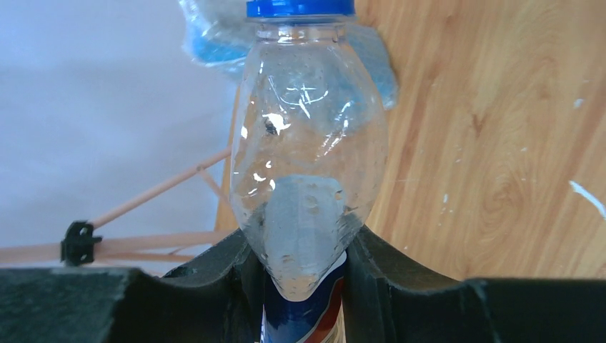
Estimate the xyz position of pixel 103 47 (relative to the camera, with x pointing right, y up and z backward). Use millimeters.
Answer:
(-348, 215, -517)

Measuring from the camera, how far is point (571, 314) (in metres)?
0.032

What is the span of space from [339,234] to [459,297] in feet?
0.160

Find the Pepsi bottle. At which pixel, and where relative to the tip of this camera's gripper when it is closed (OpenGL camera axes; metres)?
(307, 128), offset (0.001, 0.029, 0.072)

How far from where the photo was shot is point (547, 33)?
0.242m

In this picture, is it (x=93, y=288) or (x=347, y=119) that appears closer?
(x=93, y=288)

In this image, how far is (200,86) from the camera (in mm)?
630

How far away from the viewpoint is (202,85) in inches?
24.87

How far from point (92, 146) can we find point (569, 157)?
0.665 m

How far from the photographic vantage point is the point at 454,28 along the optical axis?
11.75 inches

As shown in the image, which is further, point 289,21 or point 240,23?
point 240,23

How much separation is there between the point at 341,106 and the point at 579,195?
24.1 cm

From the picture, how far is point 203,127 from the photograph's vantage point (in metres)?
0.657

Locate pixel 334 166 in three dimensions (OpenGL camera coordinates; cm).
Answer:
(0.7, 0.2, -8.0)

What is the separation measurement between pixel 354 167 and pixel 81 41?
0.606 metres

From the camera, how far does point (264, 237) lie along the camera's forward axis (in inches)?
3.35

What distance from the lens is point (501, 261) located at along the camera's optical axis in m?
0.261

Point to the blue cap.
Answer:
(299, 8)

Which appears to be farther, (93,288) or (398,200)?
(398,200)
